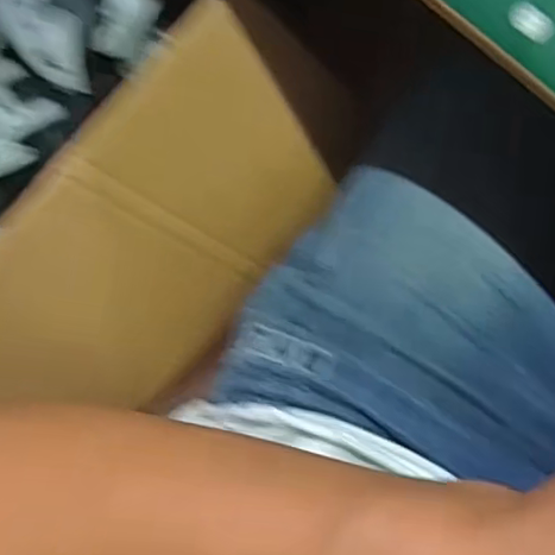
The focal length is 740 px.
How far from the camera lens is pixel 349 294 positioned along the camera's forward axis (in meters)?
0.431

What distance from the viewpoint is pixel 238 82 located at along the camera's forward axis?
17.89 inches

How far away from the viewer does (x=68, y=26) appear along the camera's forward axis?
0.485m

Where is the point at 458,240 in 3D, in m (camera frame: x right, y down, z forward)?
(0.107, -0.022, 0.419)

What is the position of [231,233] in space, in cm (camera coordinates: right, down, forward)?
(-2.8, -3.0, 50.5)

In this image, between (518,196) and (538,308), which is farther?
(518,196)

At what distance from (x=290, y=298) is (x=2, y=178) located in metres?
0.220

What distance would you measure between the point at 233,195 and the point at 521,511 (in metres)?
0.324

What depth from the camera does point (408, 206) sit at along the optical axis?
43.0 centimetres

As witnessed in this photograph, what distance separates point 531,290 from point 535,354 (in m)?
0.038

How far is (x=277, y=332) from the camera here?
0.445 m

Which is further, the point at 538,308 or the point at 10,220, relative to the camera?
the point at 10,220

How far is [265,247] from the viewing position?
0.520 metres

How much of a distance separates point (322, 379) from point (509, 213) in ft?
0.578

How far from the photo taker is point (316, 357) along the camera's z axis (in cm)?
42.8

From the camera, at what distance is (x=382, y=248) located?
0.429 meters

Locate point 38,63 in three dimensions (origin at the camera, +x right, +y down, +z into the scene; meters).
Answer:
(-0.152, -0.141, 0.518)

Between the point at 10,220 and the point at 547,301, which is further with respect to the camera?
the point at 10,220

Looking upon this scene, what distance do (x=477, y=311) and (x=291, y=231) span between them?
15.8 centimetres

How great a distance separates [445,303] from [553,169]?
0.129m

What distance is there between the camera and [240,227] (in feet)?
1.655
